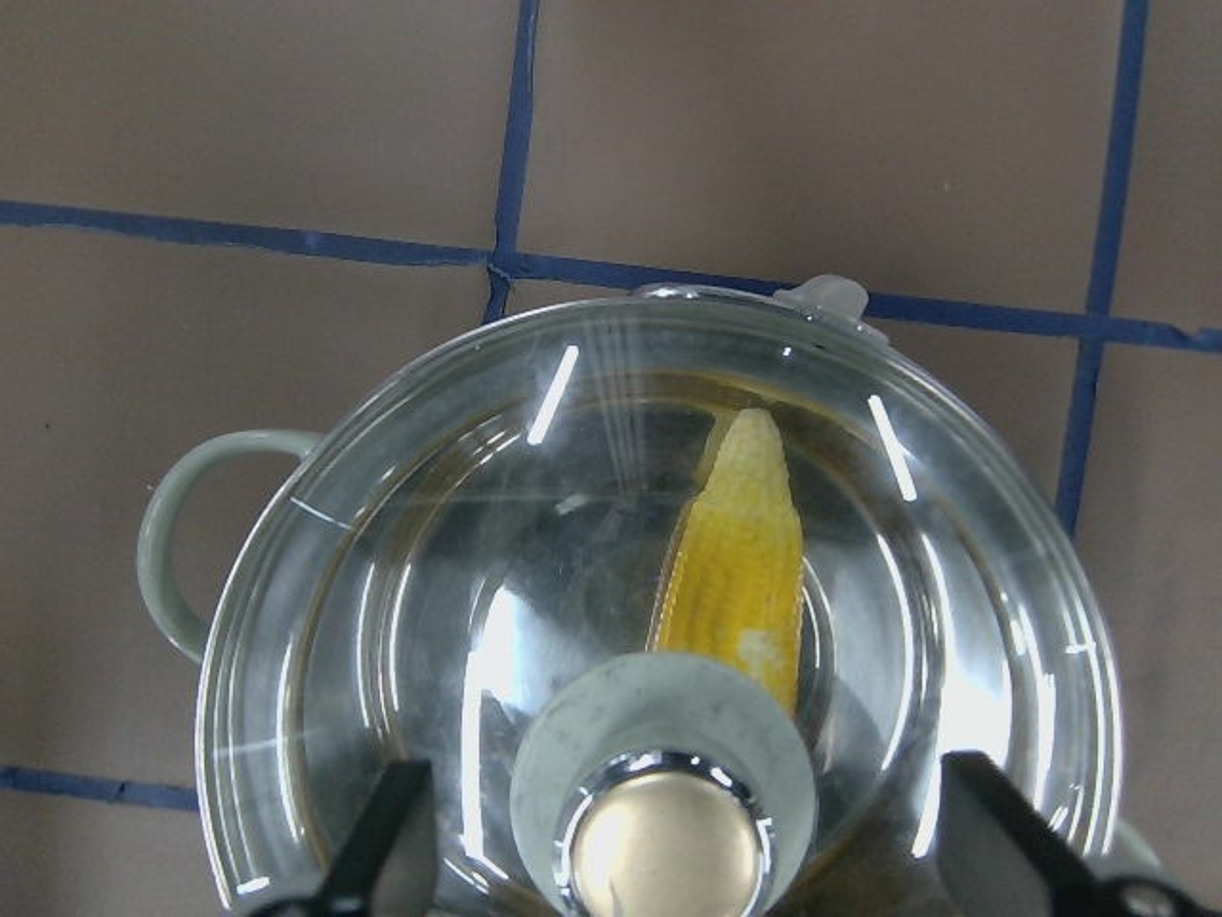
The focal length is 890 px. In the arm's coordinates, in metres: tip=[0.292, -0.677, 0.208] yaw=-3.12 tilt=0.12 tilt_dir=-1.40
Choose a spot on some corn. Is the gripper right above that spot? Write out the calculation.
Corn: at (732, 591)
Where the gripper would land: (675, 741)
Gap right in the image ~ 0.022 m
Gap up in the image ~ 0.017 m
Image right, in the arm's axes = (cos(yaw), sin(yaw)) = (cos(-3.12), sin(-3.12)) = (-1.000, -0.022)
Image up, in the arm's axes = (-sin(yaw), cos(yaw)) = (0.022, -1.000)
Move = gap right * image right + gap up * image up = 0.022 * (-1.000, -0.022) + 0.017 * (0.022, -1.000) = (-0.022, -0.017) m
New position = tip + move = (0.292, -0.677) + (-0.022, -0.017) = (0.270, -0.694) m
Length of the move = sqrt((-0.022)**2 + (-0.017)**2) = 0.028 m
Lined up (within 0.02 m)? 0.028 >= 0.02, so no
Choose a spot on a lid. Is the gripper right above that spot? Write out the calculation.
Lid: at (499, 530)
Where the gripper would land: (675, 741)
Gap right in the image ~ -0.056 m
Gap up in the image ~ 0.035 m
Image right, in the arm's axes = (cos(yaw), sin(yaw)) = (cos(-3.12), sin(-3.12)) = (-1.000, -0.022)
Image up, in the arm's axes = (-sin(yaw), cos(yaw)) = (0.022, -1.000)
Move = gap right * image right + gap up * image up = -0.056 * (-1.000, -0.022) + 0.035 * (0.022, -1.000) = (0.057, -0.034) m
New position = tip + move = (0.292, -0.677) + (0.057, -0.034) = (0.349, -0.711) m
Length of the move = sqrt(0.057**2 + (-0.034)**2) = 0.066 m
Lined up (within 0.02 m)? 0.066 >= 0.02, so no
